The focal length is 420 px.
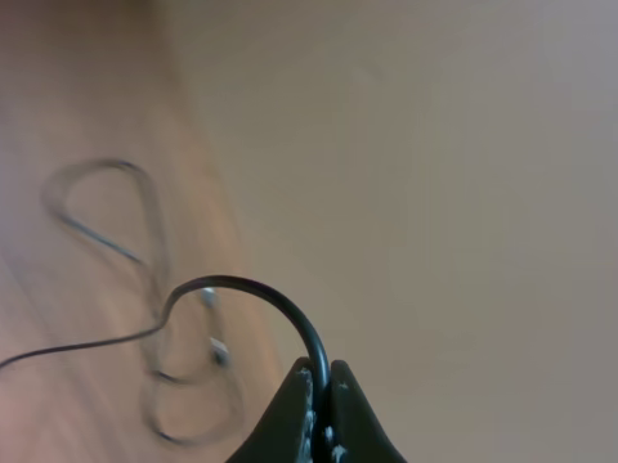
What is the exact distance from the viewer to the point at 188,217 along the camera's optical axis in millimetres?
519

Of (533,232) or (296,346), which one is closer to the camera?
(533,232)

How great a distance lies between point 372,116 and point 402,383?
1.045 ft

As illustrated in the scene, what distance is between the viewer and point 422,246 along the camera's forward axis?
1.451ft

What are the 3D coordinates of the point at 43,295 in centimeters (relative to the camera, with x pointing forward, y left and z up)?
(36.8, 23.0, -5.5)

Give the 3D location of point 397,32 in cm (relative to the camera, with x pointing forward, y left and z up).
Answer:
(39.3, -8.4, 18.9)

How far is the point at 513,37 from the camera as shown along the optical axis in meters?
0.35

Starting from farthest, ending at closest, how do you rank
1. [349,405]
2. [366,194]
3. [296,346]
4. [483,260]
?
[296,346], [366,194], [483,260], [349,405]

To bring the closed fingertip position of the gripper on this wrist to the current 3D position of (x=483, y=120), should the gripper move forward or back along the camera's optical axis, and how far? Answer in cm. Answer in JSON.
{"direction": "forward", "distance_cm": 28.2}

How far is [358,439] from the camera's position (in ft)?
0.19

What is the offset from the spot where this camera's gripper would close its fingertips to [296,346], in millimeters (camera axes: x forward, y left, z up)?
(480, 19, -124)

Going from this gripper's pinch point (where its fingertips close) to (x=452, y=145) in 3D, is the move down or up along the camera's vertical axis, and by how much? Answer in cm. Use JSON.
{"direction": "up", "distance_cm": 11.6}

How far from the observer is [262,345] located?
586 millimetres

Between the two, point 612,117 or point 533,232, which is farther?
point 533,232

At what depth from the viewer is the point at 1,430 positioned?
0.33 m

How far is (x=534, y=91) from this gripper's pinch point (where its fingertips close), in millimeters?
355

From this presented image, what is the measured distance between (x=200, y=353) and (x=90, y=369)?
130 mm

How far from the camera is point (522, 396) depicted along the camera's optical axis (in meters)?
0.43

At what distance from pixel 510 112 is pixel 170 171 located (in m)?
0.38

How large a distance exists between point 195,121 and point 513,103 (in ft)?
1.23

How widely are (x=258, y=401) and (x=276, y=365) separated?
6.0 cm

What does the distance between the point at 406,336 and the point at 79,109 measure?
427 millimetres

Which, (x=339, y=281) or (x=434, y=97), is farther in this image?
(x=339, y=281)

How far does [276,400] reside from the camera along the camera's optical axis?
7.1 cm

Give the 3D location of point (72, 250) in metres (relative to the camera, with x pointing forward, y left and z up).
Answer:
(0.396, 0.220, -0.017)

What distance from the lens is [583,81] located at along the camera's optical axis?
1.086 feet

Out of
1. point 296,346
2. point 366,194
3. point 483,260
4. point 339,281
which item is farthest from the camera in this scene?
point 296,346
